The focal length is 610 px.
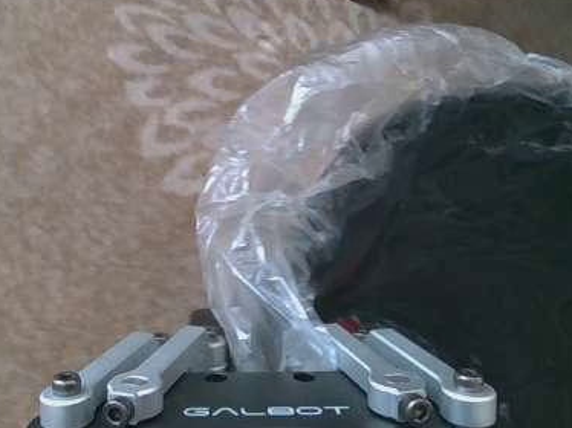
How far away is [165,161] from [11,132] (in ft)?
0.395

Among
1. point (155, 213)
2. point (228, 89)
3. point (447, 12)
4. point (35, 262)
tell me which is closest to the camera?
point (35, 262)

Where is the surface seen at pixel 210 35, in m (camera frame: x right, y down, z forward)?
(-0.072, -0.170, 0.562)

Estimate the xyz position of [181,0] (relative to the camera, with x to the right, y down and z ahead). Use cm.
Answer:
(-10.2, -20.8, 56.8)

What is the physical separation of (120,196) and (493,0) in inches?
23.46

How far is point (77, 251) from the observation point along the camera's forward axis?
1.350 ft

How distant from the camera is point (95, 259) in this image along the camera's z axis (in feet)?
1.363

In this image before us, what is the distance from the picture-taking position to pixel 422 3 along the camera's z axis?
737 mm

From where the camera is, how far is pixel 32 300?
1.259 feet

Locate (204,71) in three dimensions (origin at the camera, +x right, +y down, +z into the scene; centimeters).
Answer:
(-7.5, -13.0, 53.9)

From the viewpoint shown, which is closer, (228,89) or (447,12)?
(228,89)

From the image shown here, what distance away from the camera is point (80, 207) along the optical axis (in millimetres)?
427

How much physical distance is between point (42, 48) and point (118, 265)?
0.201 metres

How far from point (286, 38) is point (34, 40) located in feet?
0.817

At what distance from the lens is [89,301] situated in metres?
0.400

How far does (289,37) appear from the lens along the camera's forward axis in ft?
1.995

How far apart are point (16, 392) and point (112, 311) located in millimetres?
79

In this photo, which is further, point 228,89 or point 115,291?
point 228,89

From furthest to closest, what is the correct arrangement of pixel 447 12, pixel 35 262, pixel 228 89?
pixel 447 12, pixel 228 89, pixel 35 262

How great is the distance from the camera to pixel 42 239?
15.92 inches

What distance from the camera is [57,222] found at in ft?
1.361

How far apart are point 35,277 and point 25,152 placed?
10.0 centimetres
